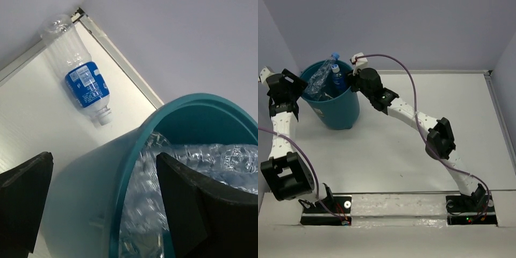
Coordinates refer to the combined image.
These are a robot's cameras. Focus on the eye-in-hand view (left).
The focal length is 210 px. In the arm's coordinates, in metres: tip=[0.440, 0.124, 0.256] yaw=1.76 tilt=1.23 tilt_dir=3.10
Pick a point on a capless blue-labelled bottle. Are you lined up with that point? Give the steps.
Capless blue-labelled bottle: pixel (85, 88)
Where the gripper would land if lowered vertically: (104, 154)
Error right in the picture ≈ 0.070 m (measured in the arm's xy plane; from this camera angle, the point appears left of the landing spot)
Error up in the picture ≈ 0.149 m
Picture right, in the arm's axes = (cos(yaw), sin(yaw)) = (cos(1.76), sin(1.76)) = (-0.188, 0.982)
Picture up, in the arm's axes = (-sin(yaw), cos(yaw)) = (-0.982, -0.188)
Move = error right · picture right + error up · picture up = 0.070 · (-0.188, 0.982) + 0.149 · (-0.982, -0.188) = (-0.159, 0.041) m
Goal = tip + move = (0.440, 0.124) + (-0.159, 0.041) = (0.281, 0.165) m
Distance to move = √((-0.159)² + 0.041²) = 0.164 m
Lined up (within 0.02 m)? 0.164 ≥ 0.02, so no
